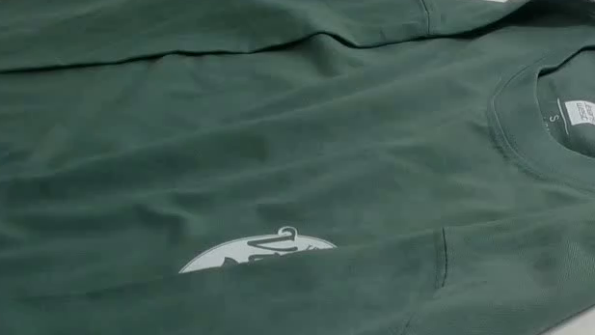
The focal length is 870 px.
[request] Point (413, 267) vs point (448, 104), which is nearer the lens?
[reply] Point (413, 267)
[request] Tell me whether point (536, 41) is closer to the camera than point (460, 162).
[reply] No
[request] How far off is point (492, 321) from whoever took this picture, in centimeters?
[reply] Roughly 32.0 centimetres
[request] How far is point (120, 272) from me, looking through this camera, in centimeters?
[reply] Roughly 37.0 centimetres
[request] Say the depth of point (476, 281). Report lengths in centimeters.
[reply] Roughly 33.9 centimetres
